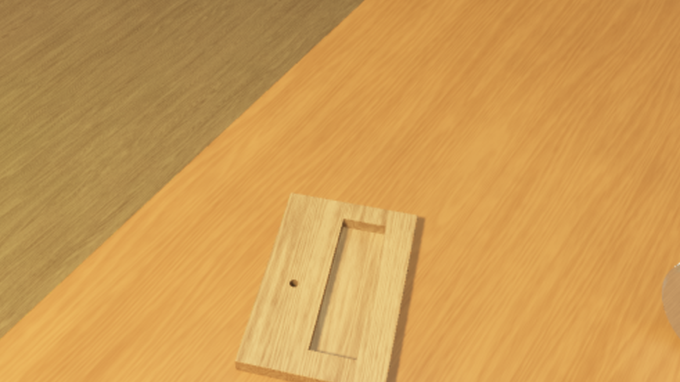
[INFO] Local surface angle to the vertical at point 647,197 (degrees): 90 deg
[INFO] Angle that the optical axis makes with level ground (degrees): 49 deg
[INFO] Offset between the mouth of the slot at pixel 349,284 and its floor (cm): 1.1 centimeters
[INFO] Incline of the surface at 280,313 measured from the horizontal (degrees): 0 deg
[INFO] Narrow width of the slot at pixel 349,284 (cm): 3.4 centimeters
